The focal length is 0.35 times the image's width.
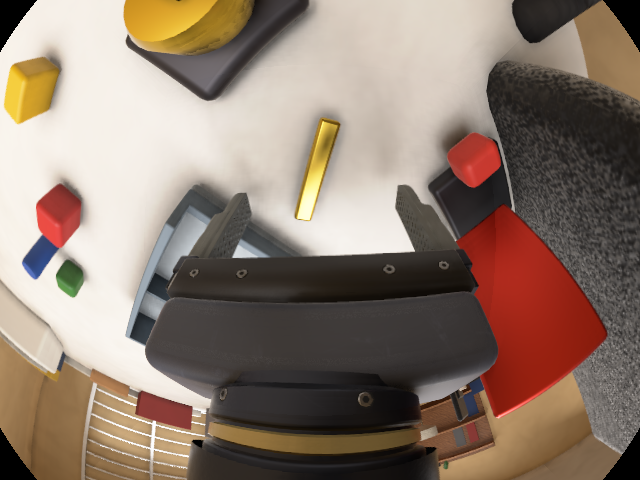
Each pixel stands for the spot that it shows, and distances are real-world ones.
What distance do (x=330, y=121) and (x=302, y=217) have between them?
0.276 ft

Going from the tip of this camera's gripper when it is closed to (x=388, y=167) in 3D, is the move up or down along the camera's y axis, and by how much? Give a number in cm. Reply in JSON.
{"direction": "up", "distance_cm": 3.2}

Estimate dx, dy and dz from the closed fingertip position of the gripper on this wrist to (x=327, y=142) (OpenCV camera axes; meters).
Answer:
(0.004, -0.041, -0.009)

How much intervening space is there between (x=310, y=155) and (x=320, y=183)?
0.025m

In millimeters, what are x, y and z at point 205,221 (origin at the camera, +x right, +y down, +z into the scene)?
(-89, -14, 158)

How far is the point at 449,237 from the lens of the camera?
0.101 metres

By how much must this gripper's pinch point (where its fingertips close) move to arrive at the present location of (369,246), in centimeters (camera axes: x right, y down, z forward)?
(5.2, 3.7, 7.6)

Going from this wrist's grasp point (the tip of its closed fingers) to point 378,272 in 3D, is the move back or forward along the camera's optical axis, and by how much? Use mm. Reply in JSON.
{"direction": "back", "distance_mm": 90}

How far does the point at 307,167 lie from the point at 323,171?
0.50 inches

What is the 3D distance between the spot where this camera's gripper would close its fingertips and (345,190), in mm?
39

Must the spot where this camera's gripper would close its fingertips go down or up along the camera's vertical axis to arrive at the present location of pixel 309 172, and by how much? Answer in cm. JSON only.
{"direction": "up", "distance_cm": 2.2}

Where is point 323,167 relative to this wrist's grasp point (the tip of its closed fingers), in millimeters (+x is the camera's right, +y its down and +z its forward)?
(1, -25, 4)

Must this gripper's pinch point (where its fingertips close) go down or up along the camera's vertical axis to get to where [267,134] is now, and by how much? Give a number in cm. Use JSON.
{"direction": "up", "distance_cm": 4.9}

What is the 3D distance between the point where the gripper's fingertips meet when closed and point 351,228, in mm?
67

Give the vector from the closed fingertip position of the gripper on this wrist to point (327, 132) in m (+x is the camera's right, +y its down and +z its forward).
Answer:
(0.004, -0.047, -0.014)

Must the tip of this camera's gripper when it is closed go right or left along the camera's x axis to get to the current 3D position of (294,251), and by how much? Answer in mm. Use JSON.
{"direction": "left", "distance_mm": 27}

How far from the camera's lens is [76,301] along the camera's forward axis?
0.859ft

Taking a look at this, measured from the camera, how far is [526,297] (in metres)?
0.113

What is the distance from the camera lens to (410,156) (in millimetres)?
174

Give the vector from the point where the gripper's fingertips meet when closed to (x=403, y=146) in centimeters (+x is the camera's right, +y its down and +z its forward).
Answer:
(6.9, -4.8, 0.7)
